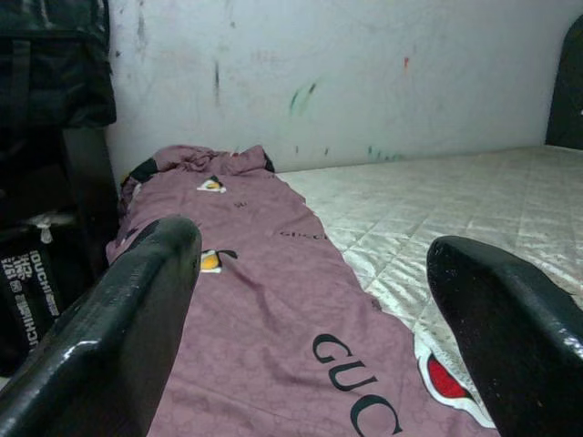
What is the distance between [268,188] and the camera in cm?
106.7

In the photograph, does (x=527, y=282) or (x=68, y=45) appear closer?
(x=527, y=282)

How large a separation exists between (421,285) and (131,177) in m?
1.01

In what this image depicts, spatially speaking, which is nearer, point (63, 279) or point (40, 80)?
point (40, 80)

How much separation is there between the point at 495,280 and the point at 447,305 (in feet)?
0.07

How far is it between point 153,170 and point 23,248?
434mm

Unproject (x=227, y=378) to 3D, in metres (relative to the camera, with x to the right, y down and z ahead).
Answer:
(-0.073, 0.170, 0.388)

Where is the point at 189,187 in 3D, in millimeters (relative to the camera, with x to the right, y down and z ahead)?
(-308, -89, 1071)

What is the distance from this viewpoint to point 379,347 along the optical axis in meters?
0.40

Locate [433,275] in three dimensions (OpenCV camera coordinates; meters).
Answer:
(0.038, 0.016, 0.101)

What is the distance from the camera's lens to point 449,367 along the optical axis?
0.42 meters

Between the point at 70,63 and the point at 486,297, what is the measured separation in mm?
1036

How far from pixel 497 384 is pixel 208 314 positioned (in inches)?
18.81

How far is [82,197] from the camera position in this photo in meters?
0.98

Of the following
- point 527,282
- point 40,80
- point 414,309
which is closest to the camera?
point 527,282

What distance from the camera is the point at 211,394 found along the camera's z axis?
1.174 feet

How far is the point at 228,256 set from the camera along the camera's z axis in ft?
2.18

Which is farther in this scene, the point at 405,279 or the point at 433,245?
the point at 405,279

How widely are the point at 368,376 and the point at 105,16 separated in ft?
4.17

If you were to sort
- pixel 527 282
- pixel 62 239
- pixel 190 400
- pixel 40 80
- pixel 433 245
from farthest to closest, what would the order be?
pixel 62 239 > pixel 40 80 > pixel 190 400 > pixel 433 245 > pixel 527 282

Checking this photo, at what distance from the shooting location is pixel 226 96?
4.292 ft

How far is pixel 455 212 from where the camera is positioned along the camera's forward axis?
90.1 cm

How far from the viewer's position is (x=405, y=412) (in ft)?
1.09
